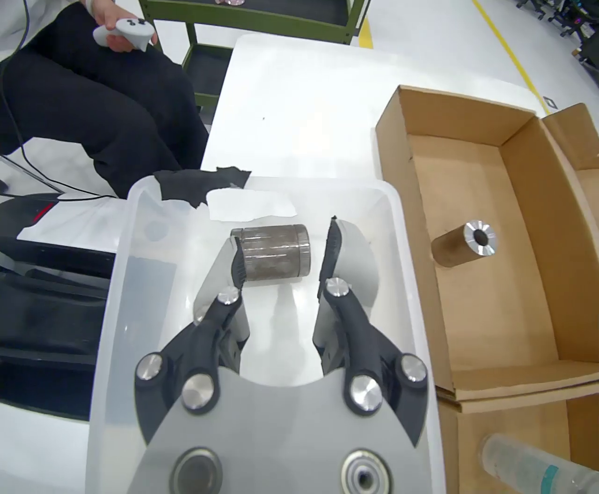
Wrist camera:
Could you work out the distance between the point at (233, 26) and the point at (381, 44)? (Unit: centimeters) Answer in JSON.

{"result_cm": 128.6}

Is it the point at (235, 296) or the point at (126, 159) that's closer to the camera? Answer in JSON.

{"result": "point at (235, 296)"}

Checking: how far is the point at (180, 309) from the point at (235, 296)? (Unit: centimeters) Answer in JSON.

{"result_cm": 16.3}

Quick sanity check: the point at (381, 44) more than 100 cm out from the camera? Answer in JSON.

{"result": true}

For this image, determine the depth of the point at (299, 83). (Unit: centimeters) Answer in JSON.

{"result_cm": 34.1}

